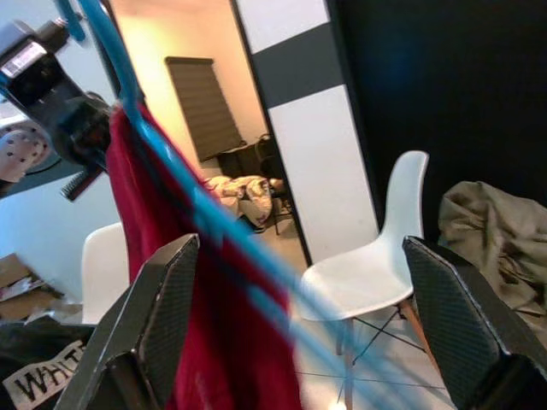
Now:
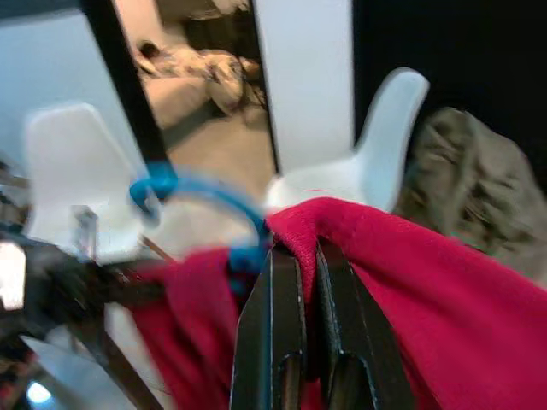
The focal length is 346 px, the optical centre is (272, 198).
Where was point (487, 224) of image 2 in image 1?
[532, 284]
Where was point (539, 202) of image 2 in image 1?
out of view
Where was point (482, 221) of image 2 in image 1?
[526, 281]
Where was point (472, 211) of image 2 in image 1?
[511, 272]
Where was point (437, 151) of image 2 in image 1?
[460, 220]
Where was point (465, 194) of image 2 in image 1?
[498, 255]
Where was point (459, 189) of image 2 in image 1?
[490, 251]
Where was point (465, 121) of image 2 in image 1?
[480, 189]
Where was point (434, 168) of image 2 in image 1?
[461, 236]
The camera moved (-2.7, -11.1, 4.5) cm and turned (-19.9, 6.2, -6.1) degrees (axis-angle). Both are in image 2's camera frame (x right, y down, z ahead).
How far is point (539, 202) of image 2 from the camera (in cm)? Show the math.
Same point in image 1: out of view, so can't triangulate
Depth by eye ≈ 95.0 cm
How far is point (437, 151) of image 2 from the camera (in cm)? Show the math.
Same point in image 1: (460, 220)
Lens distortion: small
Corrected for the turn = (460, 220) rotated by (19.9, -6.2, 6.1) degrees = (421, 117)
Shift in y = 117 − 151 = -34 px
Pixels from centre = 117 − 198 = -81 px
Depth = (focal length × move down − pixels from centre × move ahead) / shift = (346 × (-11.1) − (-81) × 4.5) / (-34) = (-3840.6 − (-364.5)) / (-34) = -3476.1 / (-34) = 102.2 cm
